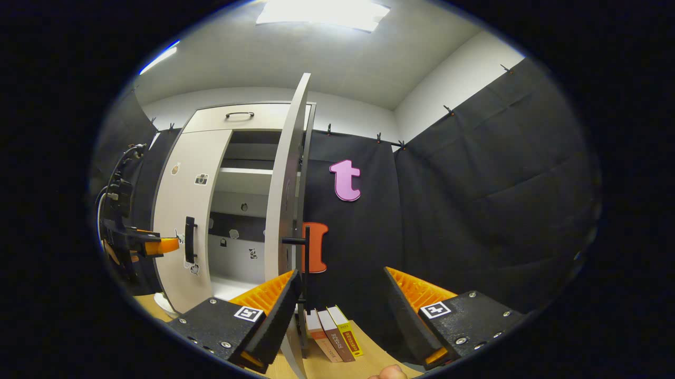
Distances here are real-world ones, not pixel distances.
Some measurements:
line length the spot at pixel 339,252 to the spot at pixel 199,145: 70 cm
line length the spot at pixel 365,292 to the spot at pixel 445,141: 91 cm
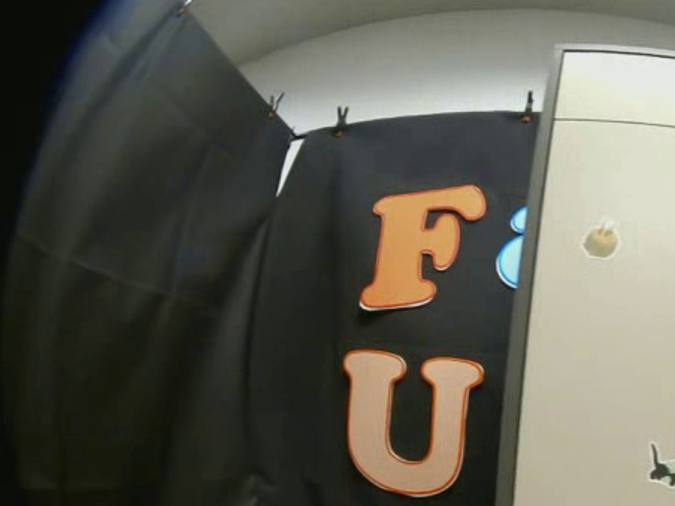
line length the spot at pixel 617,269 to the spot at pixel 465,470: 70 cm
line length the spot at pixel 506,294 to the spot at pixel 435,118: 65 cm
